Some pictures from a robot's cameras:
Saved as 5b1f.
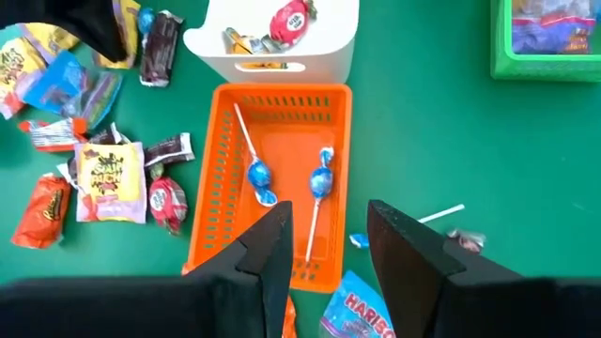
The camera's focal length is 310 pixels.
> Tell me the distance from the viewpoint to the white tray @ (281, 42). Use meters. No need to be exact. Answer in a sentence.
Along the camera's viewing axis, the white tray @ (281, 42) is 0.30 m out.
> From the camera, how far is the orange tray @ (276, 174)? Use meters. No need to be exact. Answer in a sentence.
By my estimate, the orange tray @ (276, 174) is 0.29 m from the camera.
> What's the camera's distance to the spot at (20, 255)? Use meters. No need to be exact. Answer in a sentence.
Measured from the camera, the spot at (20, 255) is 0.32 m away.
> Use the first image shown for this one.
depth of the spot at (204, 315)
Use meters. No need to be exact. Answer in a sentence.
Relative to the camera, the spot at (204, 315) sits at a depth of 0.04 m.
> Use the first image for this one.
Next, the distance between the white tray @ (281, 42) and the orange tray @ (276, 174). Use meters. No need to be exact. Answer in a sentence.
The white tray @ (281, 42) and the orange tray @ (276, 174) sit about 0.13 m from each other.
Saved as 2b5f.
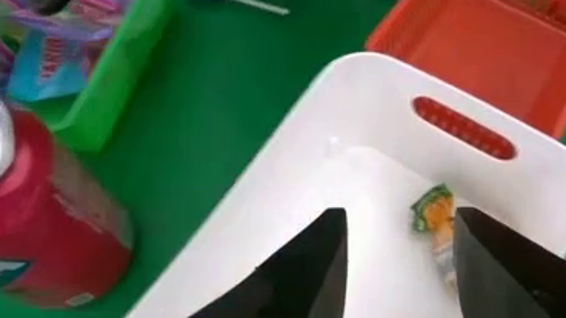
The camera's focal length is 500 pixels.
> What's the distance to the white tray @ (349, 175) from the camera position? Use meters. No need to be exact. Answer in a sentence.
From the lens, the white tray @ (349, 175) is about 0.29 m away.
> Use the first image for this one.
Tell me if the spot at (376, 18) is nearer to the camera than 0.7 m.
yes
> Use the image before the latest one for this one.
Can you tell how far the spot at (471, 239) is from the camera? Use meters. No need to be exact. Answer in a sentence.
From where the picture was taken, the spot at (471, 239) is about 0.23 m away.
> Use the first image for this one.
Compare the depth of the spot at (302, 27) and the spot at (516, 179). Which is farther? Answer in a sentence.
From the camera's viewpoint, the farther of the spot at (302, 27) and the spot at (516, 179) is the spot at (302, 27).
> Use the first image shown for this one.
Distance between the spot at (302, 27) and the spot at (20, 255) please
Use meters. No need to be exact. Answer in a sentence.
The straight-line distance between the spot at (302, 27) and the spot at (20, 255) is 0.37 m.
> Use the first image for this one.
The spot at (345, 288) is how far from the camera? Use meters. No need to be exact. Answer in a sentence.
The camera is separated from the spot at (345, 288) by 0.25 m.
